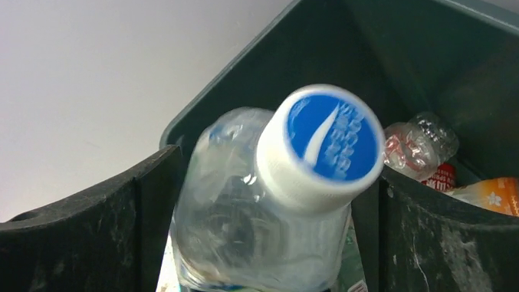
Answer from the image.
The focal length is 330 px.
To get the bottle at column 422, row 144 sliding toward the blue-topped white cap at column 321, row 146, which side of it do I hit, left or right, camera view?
right
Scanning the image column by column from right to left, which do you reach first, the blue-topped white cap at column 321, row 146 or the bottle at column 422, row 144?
the bottle
